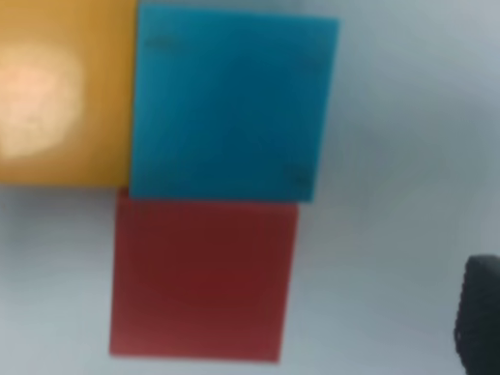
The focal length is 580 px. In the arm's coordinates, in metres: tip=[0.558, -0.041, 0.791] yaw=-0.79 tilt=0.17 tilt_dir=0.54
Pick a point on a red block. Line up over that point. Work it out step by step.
Red block: pixel (200, 278)
Going straight down, the gripper lands at: (205, 264)
Error right in the picture ≈ -0.001 m
Error up in the picture ≈ -0.003 m
Picture right, in the arm's axes = (cos(yaw), sin(yaw)) = (cos(-0.79), sin(-0.79)) = (0.704, -0.710)
Picture up, in the arm's axes = (-sin(yaw), cos(yaw)) = (0.710, 0.704)
Move = error right × picture right + error up × picture up = -0.001 × (0.704, -0.710) + (-0.003) × (0.710, 0.704) = (-0.003, -0.001) m
New position = tip + move = (0.558, -0.041) + (-0.003, -0.001) = (0.555, -0.042) m
Length of the move = √((-0.003)² + (-0.001)²) = 0.003 m
Lined up to begin with (within 0.02 m)? 0.003 < 0.02, so yes
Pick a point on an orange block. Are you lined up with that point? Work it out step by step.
Orange block: pixel (27, 80)
Going straight down, the gripper lands at: (205, 264)
Error right in the picture ≈ -0.037 m
Error up in the picture ≈ 0.044 m
Picture right, in the arm's axes = (cos(yaw), sin(yaw)) = (cos(-0.79), sin(-0.79)) = (0.704, -0.710)
Picture up, in the arm's axes = (-sin(yaw), cos(yaw)) = (0.710, 0.704)
Move = error right × picture right + error up × picture up = -0.037 × (0.704, -0.710) + 0.044 × (0.710, 0.704) = (0.005, 0.057) m
New position = tip + move = (0.558, -0.041) + (0.005, 0.057) = (0.563, 0.016) m
Length of the move = √(0.005² + 0.057²) = 0.057 m
Lined up (within 0.02 m)? 0.057 ≥ 0.02, so no
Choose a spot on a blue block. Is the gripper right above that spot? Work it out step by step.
Blue block: pixel (229, 104)
Going straight down, the gripper lands at: (205, 264)
Error right in the picture ≈ 0.005 m
Error up in the picture ≈ 0.039 m
Picture right, in the arm's axes = (cos(yaw), sin(yaw)) = (cos(-0.79), sin(-0.79)) = (0.704, -0.710)
Picture up, in the arm's axes = (-sin(yaw), cos(yaw)) = (0.710, 0.704)
Move = error right × picture right + error up × picture up = 0.005 × (0.704, -0.710) + 0.039 × (0.710, 0.704) = (0.031, 0.024) m
New position = tip + move = (0.558, -0.041) + (0.031, 0.024) = (0.589, -0.017) m
Length of the move = √(0.031² + 0.024²) = 0.039 m
Lined up (within 0.02 m)? 0.039 ≥ 0.02, so no
